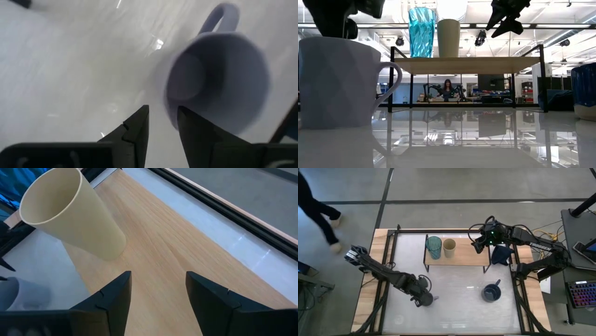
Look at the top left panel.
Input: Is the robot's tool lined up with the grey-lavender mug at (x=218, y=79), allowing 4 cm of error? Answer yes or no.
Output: no
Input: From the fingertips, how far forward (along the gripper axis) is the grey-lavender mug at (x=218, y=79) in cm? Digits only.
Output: 8.9
